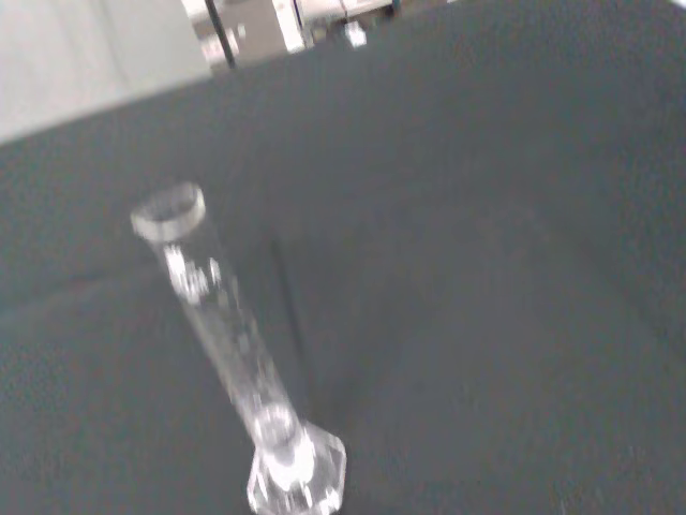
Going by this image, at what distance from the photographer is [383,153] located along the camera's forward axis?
628 millimetres

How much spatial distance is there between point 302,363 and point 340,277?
85 mm

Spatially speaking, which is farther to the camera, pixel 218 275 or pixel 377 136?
pixel 377 136

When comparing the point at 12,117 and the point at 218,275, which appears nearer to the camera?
the point at 218,275

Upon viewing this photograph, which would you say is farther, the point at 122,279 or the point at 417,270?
the point at 122,279

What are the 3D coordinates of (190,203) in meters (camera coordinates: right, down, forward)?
(-0.064, -0.023, 0.271)

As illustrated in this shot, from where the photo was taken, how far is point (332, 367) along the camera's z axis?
44.8 centimetres

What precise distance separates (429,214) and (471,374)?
0.558 feet

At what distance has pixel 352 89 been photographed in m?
0.738

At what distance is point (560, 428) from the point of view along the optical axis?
0.382 m

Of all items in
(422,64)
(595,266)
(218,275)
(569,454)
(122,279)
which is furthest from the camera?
(422,64)

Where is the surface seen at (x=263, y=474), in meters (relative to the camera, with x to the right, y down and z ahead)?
(-0.049, 0.129, 0.392)

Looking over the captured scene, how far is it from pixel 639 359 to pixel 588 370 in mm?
31

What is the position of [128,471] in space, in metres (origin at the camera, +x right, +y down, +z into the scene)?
(-0.139, 0.136, 0.421)

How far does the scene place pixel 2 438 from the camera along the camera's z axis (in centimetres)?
46.3

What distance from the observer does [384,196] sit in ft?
1.897

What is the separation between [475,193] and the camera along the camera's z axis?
0.557m

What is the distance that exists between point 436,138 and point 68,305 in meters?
0.363

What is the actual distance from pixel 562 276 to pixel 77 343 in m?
0.372

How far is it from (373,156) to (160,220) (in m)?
0.383

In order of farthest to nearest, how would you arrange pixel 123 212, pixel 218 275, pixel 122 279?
pixel 123 212 → pixel 122 279 → pixel 218 275

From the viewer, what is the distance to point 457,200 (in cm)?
55.4

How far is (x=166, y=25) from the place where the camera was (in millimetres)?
1793
